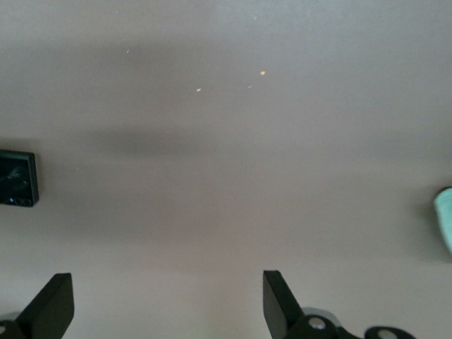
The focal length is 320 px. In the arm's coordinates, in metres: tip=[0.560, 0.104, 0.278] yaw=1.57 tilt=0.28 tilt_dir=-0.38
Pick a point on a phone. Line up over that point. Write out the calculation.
Phone: at (10, 177)
Going straight down, the gripper lands at: (201, 126)
Error right in the image ≈ -0.274 m
Error up in the image ≈ -0.075 m
Image right, in the arm's axes = (cos(yaw), sin(yaw)) = (cos(1.57), sin(1.57)) = (0.001, 1.000)
Image up, in the arm's axes = (-sin(yaw), cos(yaw)) = (-1.000, 0.001)
Move = error right × image right + error up × image up = -0.274 × (0.001, 1.000) + (-0.075) × (-1.000, 0.001) = (0.075, -0.274) m
New position = tip + move = (0.560, 0.104) + (0.075, -0.274) = (0.635, -0.170) m
Distance to move = √(0.075² + (-0.274)²) = 0.284 m
Lined up before moving (within 0.02 m)? 0.284 ≥ 0.02, so no
